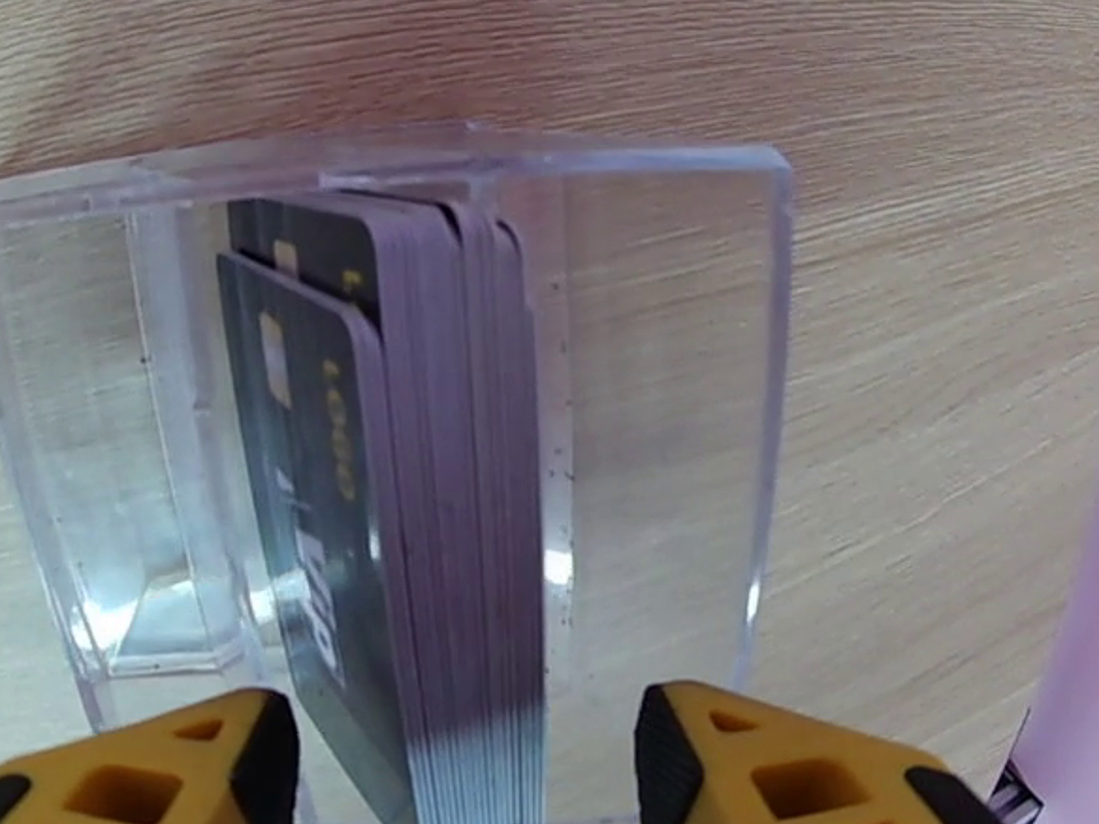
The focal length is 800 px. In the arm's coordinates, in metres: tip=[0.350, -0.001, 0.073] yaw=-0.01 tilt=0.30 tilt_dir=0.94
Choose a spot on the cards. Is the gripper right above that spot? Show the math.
Cards: at (403, 491)
Spot straight below the gripper: (478, 725)
Gap right in the image ≈ -0.008 m
Gap up in the image ≈ 0.035 m
Image right, in the arm's axes = (cos(yaw), sin(yaw)) = (cos(-0.01), sin(-0.01)) = (1.000, -0.010)
Image up, in the arm's axes = (-sin(yaw), cos(yaw)) = (0.010, 1.000)
Move = gap right × image right + gap up × image up = -0.008 × (1.000, -0.010) + 0.035 × (0.010, 1.000) = (-0.008, 0.035) m
Goal = tip + move = (0.350, -0.001) + (-0.008, 0.035) = (0.342, 0.034) m
Distance to move = √((-0.008)² + 0.035²) = 0.036 m
Lined up (within 0.02 m)? 0.036 ≥ 0.02, so no
